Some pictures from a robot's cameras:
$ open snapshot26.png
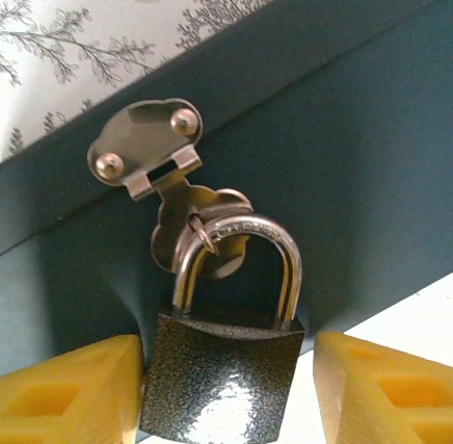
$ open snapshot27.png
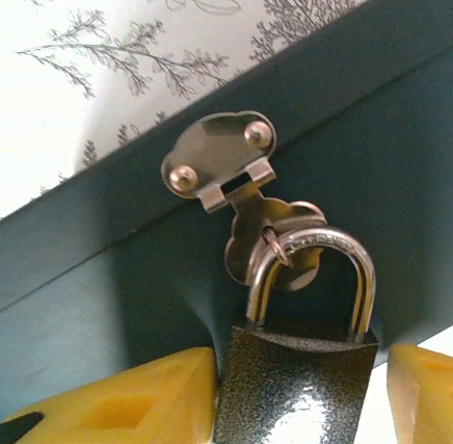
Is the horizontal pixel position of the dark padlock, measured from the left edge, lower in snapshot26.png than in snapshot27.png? yes
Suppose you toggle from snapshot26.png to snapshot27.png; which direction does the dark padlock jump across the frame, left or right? right
